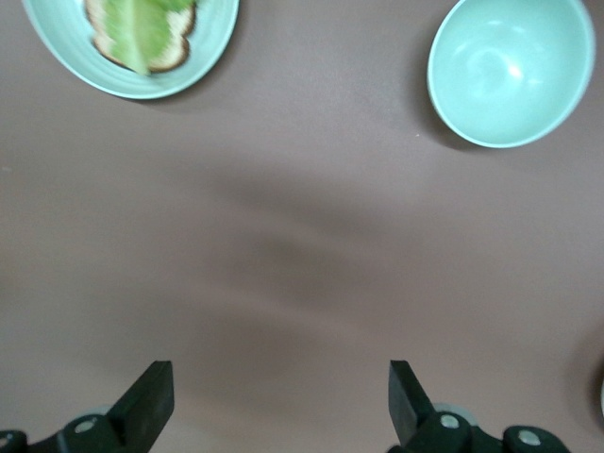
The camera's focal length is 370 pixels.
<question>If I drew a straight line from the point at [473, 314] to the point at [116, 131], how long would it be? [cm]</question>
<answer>44.5</answer>
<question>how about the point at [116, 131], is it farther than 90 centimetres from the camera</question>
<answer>No.</answer>
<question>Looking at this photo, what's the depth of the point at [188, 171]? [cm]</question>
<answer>39.3</answer>
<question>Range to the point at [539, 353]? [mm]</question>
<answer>430</answer>
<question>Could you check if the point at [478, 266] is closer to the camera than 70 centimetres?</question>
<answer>Yes.</answer>
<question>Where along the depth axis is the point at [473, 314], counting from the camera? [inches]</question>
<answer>16.6</answer>
